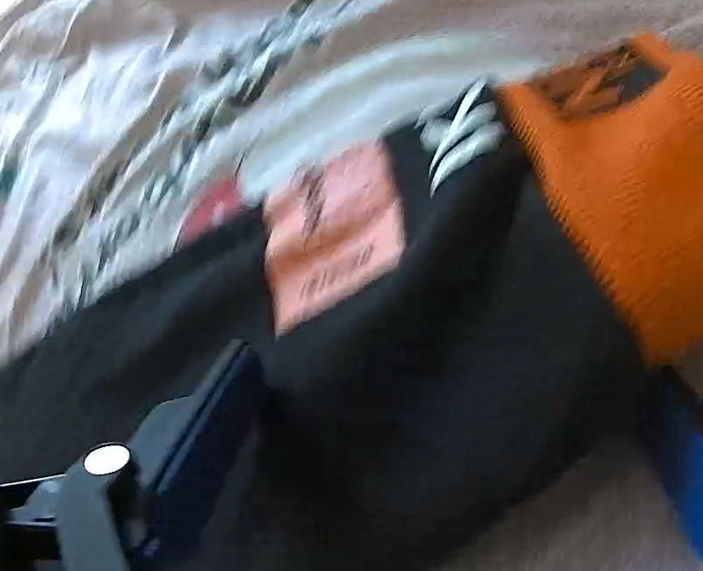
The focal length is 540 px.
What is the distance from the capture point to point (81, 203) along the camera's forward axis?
0.23m

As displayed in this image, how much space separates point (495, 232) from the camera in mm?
109

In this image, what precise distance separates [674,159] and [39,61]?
460 millimetres

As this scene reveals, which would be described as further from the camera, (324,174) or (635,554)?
(324,174)

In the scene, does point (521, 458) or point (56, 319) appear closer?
point (521, 458)

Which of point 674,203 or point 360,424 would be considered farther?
point 360,424

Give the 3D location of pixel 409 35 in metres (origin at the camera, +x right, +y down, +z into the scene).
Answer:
(0.018, -0.086, 0.171)

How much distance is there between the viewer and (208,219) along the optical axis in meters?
0.18

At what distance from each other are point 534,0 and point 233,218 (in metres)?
0.12

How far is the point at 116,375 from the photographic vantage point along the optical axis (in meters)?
0.16

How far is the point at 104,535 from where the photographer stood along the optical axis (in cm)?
6.5

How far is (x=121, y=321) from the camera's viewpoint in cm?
17.4

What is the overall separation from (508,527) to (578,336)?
4.2 cm

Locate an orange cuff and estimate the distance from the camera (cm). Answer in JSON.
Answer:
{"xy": [669, 195], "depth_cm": 8.7}

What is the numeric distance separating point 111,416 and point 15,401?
80 mm

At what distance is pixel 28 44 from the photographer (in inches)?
15.45

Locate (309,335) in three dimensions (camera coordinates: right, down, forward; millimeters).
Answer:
(-10, 12, 129)

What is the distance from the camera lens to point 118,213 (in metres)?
0.21
